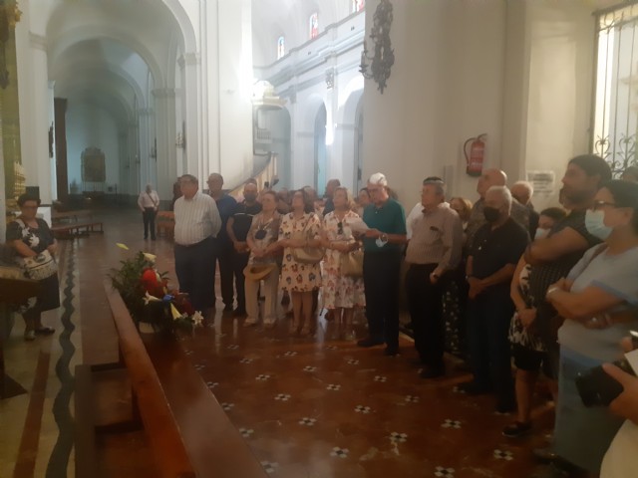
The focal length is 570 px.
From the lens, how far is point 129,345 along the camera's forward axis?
3123mm

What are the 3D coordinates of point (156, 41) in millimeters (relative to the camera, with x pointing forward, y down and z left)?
(18578, -6495, 5350)

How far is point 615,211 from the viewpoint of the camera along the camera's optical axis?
2295mm

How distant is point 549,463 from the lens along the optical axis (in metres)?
3.23

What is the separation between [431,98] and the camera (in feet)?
20.7

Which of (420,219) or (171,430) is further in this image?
(420,219)

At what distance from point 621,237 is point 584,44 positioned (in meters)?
4.86

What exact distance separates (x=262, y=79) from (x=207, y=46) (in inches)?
418

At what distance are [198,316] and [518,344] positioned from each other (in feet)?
7.79

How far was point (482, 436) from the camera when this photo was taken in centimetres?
361

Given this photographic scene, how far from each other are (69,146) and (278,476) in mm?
33561

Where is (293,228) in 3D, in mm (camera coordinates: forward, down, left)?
(5832, -108, 262)

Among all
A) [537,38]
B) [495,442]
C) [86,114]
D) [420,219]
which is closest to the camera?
[495,442]

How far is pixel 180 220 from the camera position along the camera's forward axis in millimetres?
6215

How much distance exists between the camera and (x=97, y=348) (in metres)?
5.52

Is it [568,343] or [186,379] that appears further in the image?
[186,379]

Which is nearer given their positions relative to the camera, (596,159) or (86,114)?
(596,159)

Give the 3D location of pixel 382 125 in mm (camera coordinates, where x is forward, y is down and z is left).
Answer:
(7047, -1409, -788)

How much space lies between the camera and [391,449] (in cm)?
345

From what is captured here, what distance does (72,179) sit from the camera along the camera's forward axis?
32.9 meters

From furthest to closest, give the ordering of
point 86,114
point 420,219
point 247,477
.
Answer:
point 86,114, point 420,219, point 247,477

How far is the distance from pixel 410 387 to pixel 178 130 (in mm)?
13894

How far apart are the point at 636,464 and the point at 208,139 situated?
13270 millimetres
